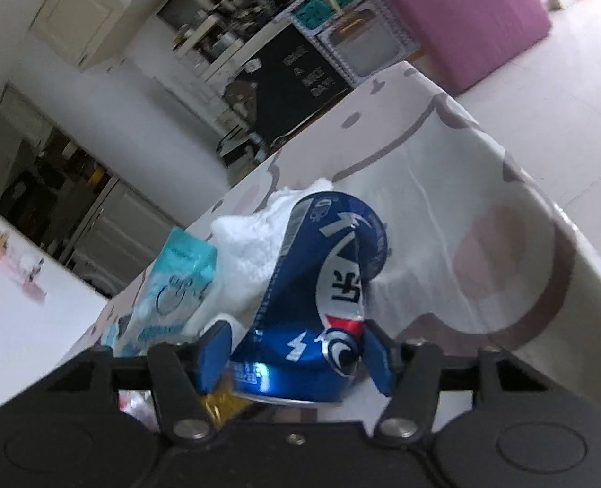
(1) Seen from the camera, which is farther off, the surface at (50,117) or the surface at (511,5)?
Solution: the surface at (50,117)
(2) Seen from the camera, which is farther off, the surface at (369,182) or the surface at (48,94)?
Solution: the surface at (48,94)
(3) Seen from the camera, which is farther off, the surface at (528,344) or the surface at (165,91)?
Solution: the surface at (165,91)
